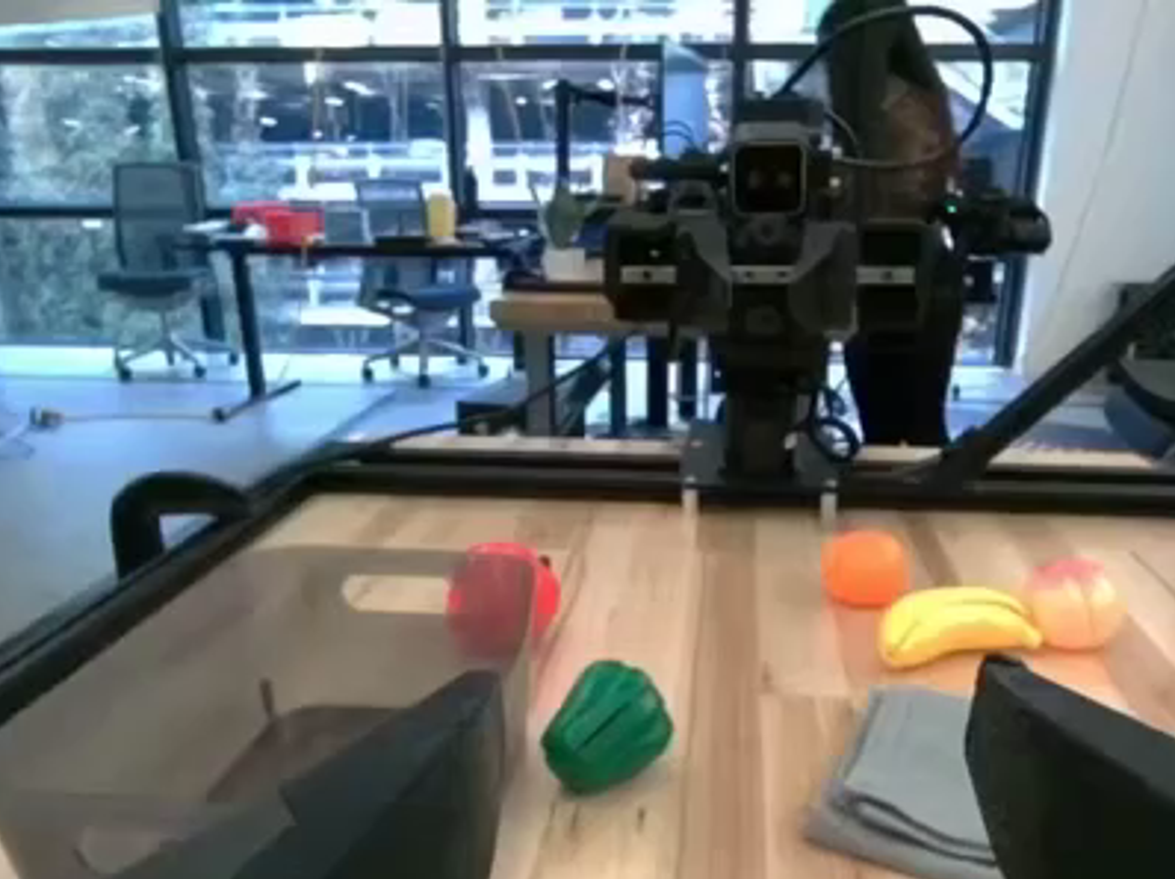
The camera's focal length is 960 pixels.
width (the dark green pepper located at (609, 732))	5.3 centimetres
camera depth of the dark green pepper located at (609, 732)	38.9 centimetres
